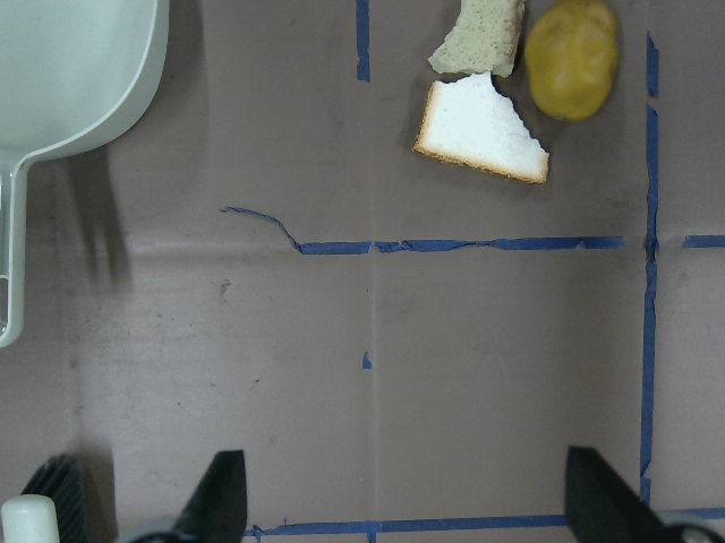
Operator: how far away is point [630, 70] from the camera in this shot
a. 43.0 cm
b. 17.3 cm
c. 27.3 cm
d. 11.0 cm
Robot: a.
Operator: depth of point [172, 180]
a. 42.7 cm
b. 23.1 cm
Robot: a.
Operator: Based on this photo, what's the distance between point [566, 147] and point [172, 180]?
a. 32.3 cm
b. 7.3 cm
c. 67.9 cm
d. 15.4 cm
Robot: a.
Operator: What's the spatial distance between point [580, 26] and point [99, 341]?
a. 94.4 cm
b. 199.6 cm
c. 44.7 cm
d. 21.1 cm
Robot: c.
